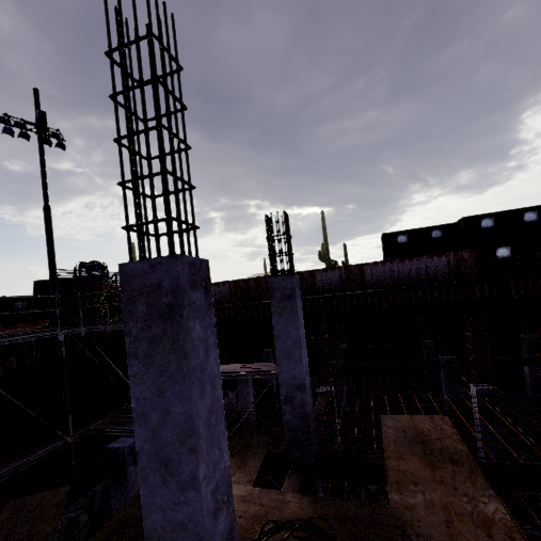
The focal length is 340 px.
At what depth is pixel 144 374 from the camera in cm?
282

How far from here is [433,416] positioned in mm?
9313

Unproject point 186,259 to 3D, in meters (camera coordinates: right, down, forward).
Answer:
(-0.74, -0.08, 2.92)

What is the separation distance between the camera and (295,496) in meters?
5.95

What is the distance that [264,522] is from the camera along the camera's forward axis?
5.29 m

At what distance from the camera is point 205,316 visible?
10.3 feet

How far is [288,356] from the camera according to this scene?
24.8 feet

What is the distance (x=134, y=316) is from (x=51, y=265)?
15473 millimetres

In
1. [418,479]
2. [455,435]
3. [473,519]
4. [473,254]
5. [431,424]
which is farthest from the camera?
[473,254]

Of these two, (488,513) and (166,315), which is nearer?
(166,315)

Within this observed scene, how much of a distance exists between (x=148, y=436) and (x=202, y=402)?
54 cm

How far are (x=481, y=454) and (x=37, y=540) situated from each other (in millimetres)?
12219

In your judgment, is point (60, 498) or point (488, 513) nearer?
point (488, 513)

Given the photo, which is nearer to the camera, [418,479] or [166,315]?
[166,315]

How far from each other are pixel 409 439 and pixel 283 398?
10.6 ft

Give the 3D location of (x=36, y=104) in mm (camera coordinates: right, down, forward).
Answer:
(-11172, -7836, 16026)

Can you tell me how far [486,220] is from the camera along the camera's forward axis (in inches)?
1142

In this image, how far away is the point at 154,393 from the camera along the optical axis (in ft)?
9.14

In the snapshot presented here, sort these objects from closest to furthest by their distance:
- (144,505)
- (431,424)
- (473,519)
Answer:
(144,505) → (473,519) → (431,424)

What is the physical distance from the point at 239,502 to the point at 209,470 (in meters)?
3.96

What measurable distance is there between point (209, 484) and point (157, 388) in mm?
935

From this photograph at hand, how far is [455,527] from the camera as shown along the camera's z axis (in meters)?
5.01

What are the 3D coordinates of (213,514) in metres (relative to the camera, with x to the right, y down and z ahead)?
(-0.49, 2.11, 2.77)
